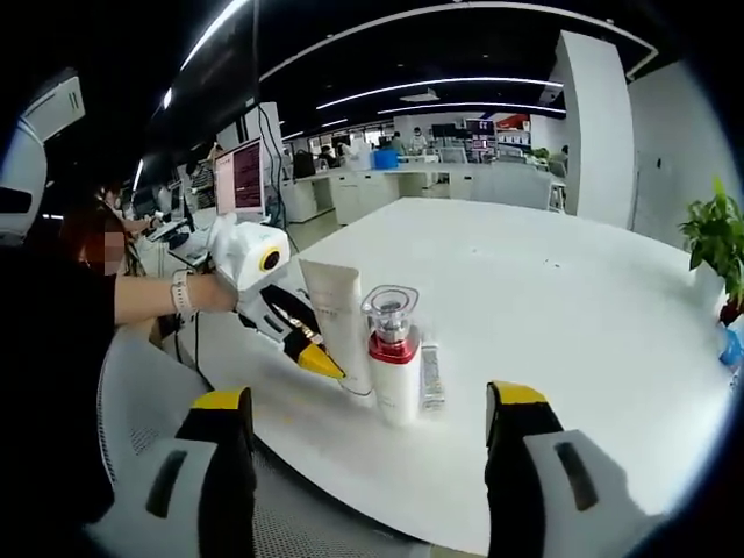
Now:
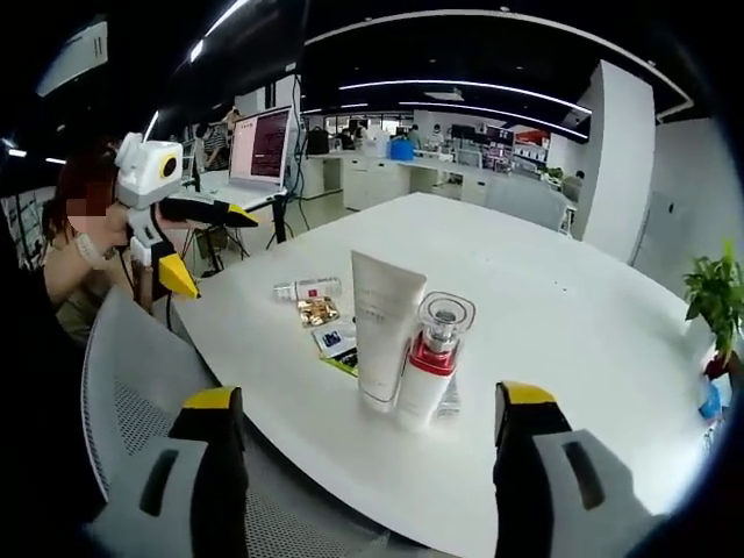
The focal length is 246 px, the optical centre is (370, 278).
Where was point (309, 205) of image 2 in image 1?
[304, 227]
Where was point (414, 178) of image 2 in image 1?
[403, 184]
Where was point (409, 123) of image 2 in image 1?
[391, 131]
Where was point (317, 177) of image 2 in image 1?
[309, 199]
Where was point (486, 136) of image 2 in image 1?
[467, 130]
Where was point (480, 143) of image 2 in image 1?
[463, 138]
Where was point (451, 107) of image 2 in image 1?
[428, 108]
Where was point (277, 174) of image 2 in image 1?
[258, 204]
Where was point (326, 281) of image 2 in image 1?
hidden
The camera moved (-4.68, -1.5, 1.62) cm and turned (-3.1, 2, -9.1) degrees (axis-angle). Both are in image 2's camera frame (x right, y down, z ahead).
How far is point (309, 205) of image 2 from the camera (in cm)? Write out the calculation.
Same point in image 1: (304, 227)
Lens distortion: small
With the camera's turn undone = (304, 227) rotated by (3.1, -2, 9.1) degrees = (304, 202)
Disparity in x = 304 − 309 = -5 px, too small to triangulate
Depth by eye ≈ 335.7 cm
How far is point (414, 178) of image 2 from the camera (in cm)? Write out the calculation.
Same point in image 1: (403, 184)
Lens distortion: small
With the camera's turn undone = (403, 184) rotated by (3.1, -2, 9.1) degrees = (411, 175)
Disparity in x = 411 − 414 = -3 px, too small to triangulate
Depth by eye ≈ 288.0 cm
